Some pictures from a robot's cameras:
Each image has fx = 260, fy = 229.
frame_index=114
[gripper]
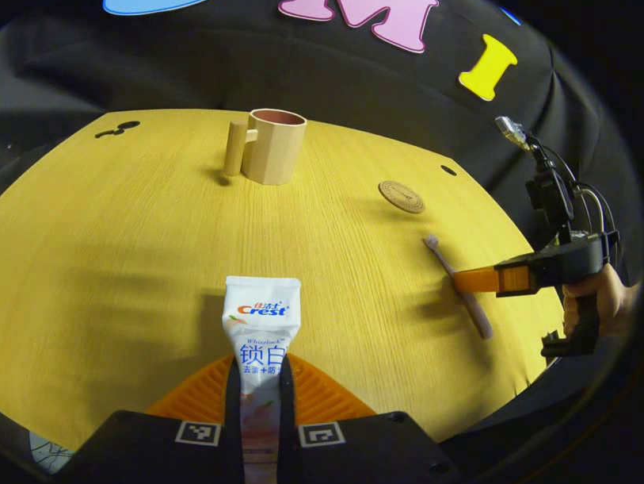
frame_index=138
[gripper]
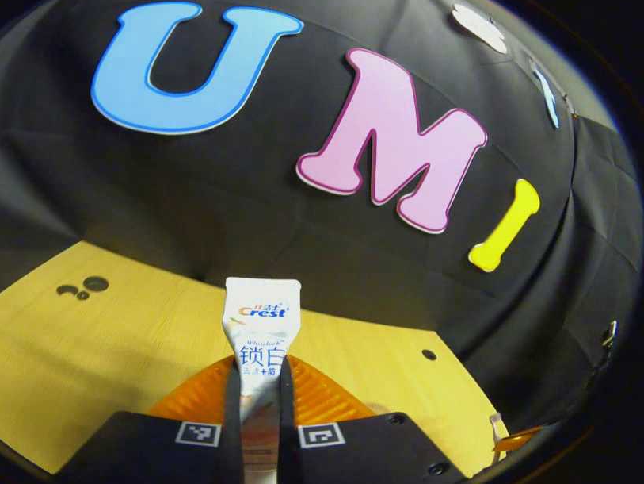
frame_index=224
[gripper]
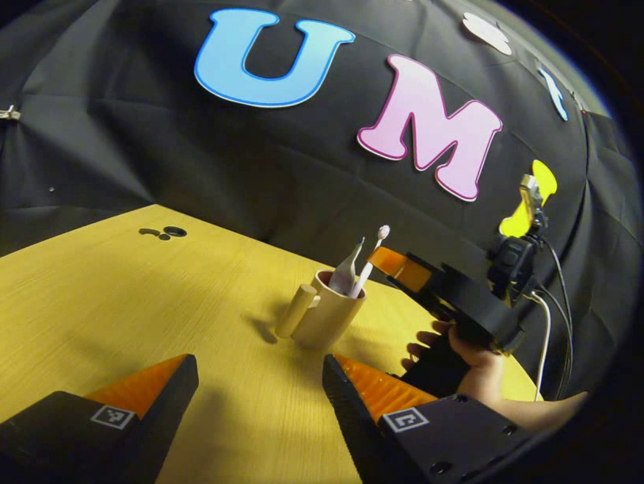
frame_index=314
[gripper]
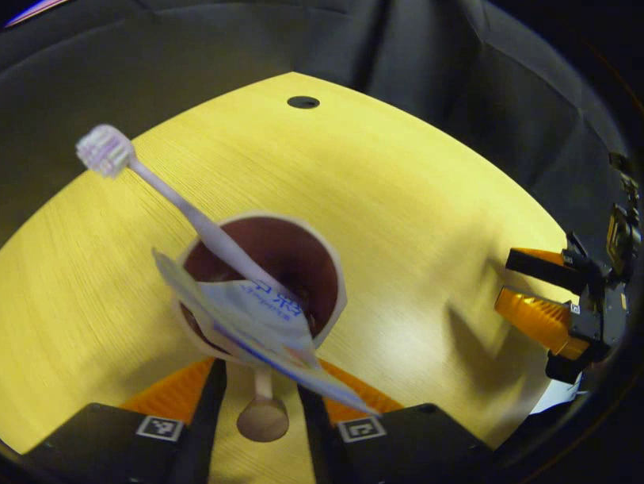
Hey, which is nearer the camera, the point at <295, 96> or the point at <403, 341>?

the point at <403, 341>

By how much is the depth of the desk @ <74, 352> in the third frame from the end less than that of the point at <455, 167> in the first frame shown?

52 centimetres

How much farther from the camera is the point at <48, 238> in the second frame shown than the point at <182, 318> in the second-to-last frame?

5 centimetres

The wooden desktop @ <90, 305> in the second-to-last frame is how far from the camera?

approximately 19 centimetres

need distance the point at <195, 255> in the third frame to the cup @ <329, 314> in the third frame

approximately 28 centimetres

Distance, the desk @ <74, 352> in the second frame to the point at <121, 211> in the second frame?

approximately 31 centimetres

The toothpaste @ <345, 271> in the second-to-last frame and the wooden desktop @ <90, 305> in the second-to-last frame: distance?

approximately 32 centimetres

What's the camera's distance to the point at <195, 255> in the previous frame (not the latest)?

approximately 42 centimetres

